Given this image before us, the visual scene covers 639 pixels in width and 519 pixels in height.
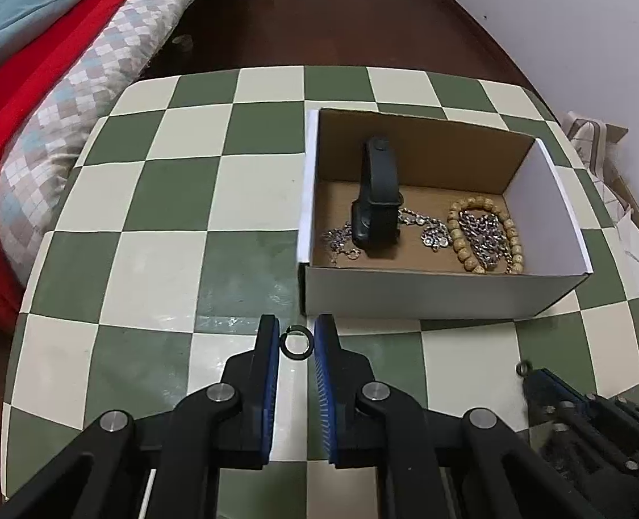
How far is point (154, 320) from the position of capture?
8.61 inches

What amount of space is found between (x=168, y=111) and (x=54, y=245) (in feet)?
0.609

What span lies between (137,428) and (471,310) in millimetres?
202

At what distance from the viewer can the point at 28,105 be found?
0.283m

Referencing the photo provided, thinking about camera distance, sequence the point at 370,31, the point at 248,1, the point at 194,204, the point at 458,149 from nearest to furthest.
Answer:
the point at 458,149, the point at 194,204, the point at 370,31, the point at 248,1

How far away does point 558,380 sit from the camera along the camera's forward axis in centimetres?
18.1

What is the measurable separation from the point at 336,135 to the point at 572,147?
315 mm

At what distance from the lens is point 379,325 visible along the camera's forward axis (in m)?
0.225

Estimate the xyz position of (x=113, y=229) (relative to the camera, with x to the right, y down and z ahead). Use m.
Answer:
(-0.169, -0.022, 0.251)

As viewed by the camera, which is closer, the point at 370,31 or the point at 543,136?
the point at 543,136

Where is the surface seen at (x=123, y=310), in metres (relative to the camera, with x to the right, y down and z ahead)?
(-0.139, 0.039, 0.219)

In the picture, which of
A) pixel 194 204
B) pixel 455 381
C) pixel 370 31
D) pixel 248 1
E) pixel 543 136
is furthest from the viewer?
pixel 248 1

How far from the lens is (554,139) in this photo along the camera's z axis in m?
0.332

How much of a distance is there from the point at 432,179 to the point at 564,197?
0.367 feet

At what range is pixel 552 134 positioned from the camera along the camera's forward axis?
1.102 feet

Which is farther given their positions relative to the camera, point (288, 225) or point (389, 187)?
point (288, 225)

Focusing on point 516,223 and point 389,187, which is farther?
point 516,223

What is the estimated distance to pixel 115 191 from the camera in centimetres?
27.1

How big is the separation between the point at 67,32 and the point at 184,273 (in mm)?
526

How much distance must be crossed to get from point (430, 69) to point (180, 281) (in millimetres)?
1302

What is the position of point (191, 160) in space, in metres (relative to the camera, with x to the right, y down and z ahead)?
(-0.115, -0.088, 0.289)

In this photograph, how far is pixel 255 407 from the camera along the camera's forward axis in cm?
7.2

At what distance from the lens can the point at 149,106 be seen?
1.083 feet
